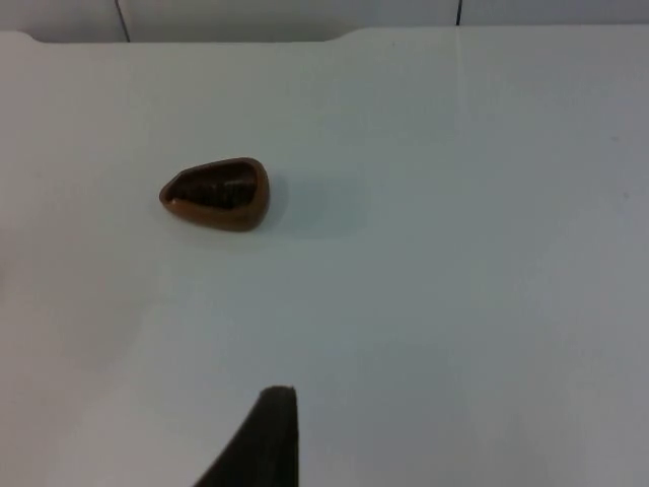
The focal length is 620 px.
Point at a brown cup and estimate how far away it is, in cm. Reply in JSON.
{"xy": [221, 195], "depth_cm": 53.6}
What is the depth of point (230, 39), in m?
0.76
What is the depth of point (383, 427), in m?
0.41
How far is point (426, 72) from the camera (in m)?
0.67
